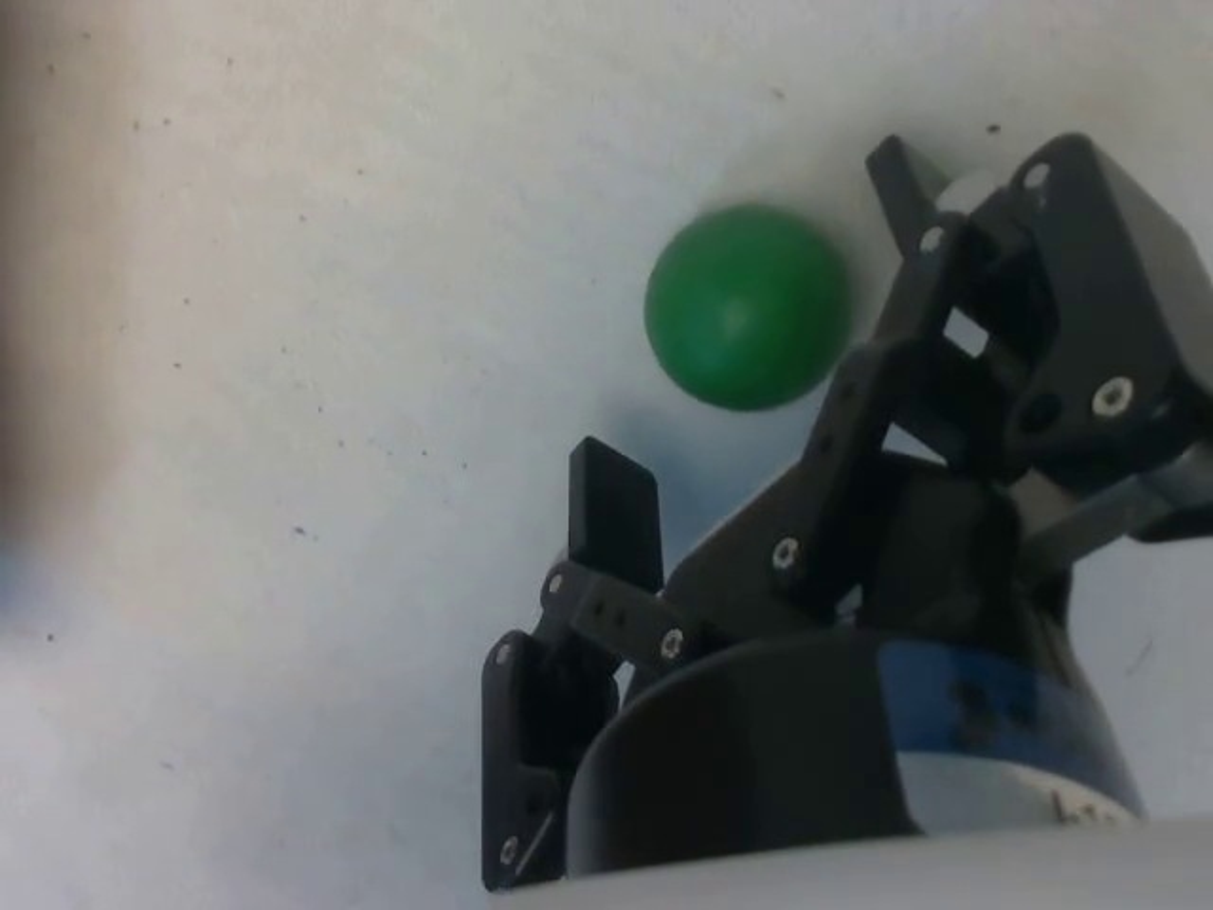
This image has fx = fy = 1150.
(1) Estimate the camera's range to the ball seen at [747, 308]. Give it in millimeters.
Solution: The ball seen at [747, 308] sits about 228 mm away.
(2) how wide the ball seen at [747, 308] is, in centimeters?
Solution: About 4.3 cm across.
